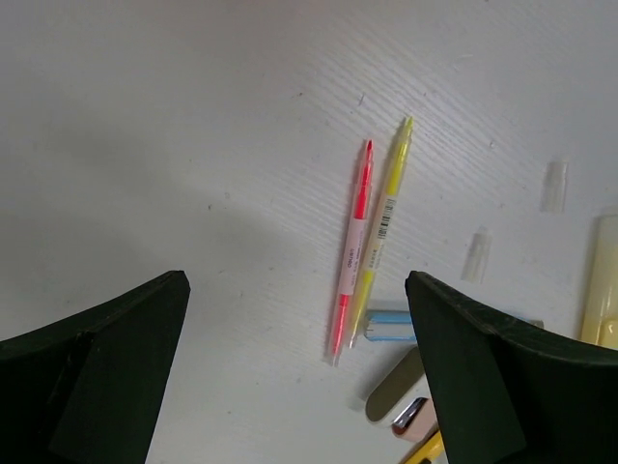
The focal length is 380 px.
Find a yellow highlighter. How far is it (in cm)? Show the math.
Location: (393, 178)
Opposite edges: (349, 341), (410, 118)
Size in the image = √((410 - 349)² + (341 - 118)²) = 231 px
Actual size ≈ 14.5 cm
Depth = focal length · actual size / size in the image = 380 · 14.5 / 231 = 23.9 cm
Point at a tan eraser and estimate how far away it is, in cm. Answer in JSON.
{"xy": [423, 424], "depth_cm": 25.5}
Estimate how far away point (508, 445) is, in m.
0.078
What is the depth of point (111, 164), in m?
0.198
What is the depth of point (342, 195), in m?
0.224
